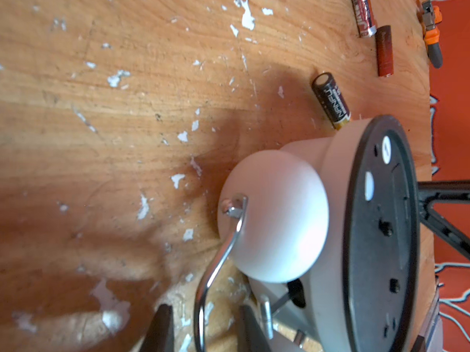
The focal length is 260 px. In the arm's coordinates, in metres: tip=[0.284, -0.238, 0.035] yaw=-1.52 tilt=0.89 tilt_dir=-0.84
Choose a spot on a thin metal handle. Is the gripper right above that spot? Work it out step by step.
Thin metal handle: at (233, 206)
Spot straight below the gripper: (206, 315)
Error right in the picture ≈ 0.007 m
Error up in the picture ≈ 0.038 m
Picture right, in the arm's axes = (cos(yaw), sin(yaw)) = (cos(-1.52), sin(-1.52)) = (0.051, -0.999)
Picture up, in the arm's axes = (-sin(yaw), cos(yaw)) = (0.999, 0.051)
Move = error right · picture right + error up · picture up = 0.007 · (0.051, -0.999) + 0.038 · (0.999, 0.051) = (0.038, -0.005) m
Goal = tip + move = (0.284, -0.238) + (0.038, -0.005) = (0.322, -0.243) m
Distance to move = √(0.038² + (-0.005)²) = 0.038 m
Lined up (within 0.02 m)? 0.038 ≥ 0.02, so no
